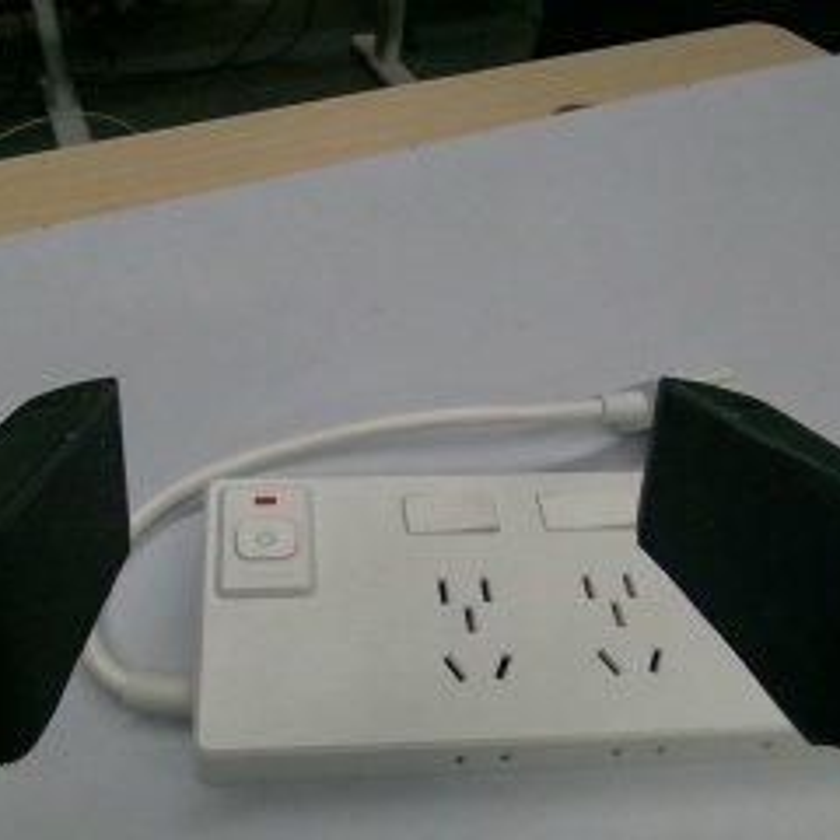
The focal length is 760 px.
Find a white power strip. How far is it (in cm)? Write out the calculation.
Position in the image: (453, 631)
Opposite edges: (499, 478), (506, 768)
Span in pixels = √((506 - 499)² + (768 - 478)²) = 290 px
Real span ≈ 8.7 cm
Depth = focal length · real span / span in pixels = 760 · 8.7 / 290 = 22.8 cm
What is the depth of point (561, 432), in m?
0.297
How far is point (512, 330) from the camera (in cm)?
33.2
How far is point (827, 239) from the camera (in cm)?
38.4
